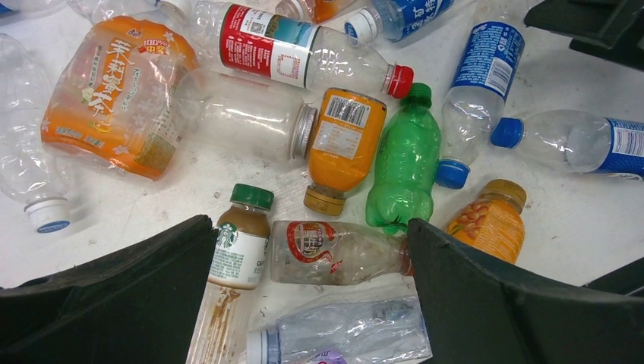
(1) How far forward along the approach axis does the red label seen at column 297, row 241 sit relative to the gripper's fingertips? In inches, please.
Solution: 2.4 inches.
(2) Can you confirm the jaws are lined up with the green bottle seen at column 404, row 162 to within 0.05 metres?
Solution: No.
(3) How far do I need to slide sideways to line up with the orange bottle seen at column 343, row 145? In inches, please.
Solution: Right by 1.0 inches.
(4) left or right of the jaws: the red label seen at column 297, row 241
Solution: Left.
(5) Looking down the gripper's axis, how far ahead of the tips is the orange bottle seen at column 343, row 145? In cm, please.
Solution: 13.4 centimetres.
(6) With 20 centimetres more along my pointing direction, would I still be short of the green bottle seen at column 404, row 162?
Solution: No.
